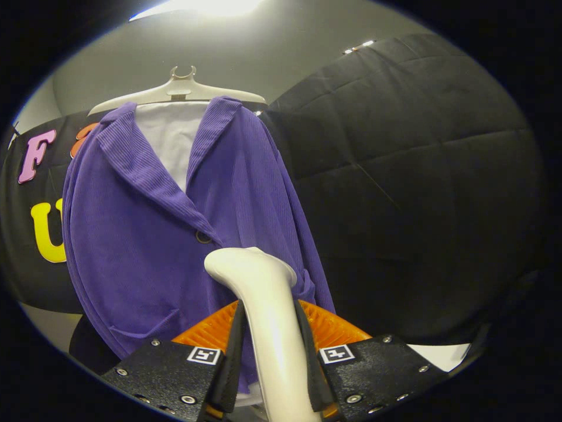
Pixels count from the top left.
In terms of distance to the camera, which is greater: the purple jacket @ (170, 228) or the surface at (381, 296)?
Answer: The surface at (381, 296)
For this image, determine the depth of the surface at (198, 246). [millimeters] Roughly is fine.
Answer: ~201 mm
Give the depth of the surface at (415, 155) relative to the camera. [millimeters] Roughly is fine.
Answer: ~449 mm
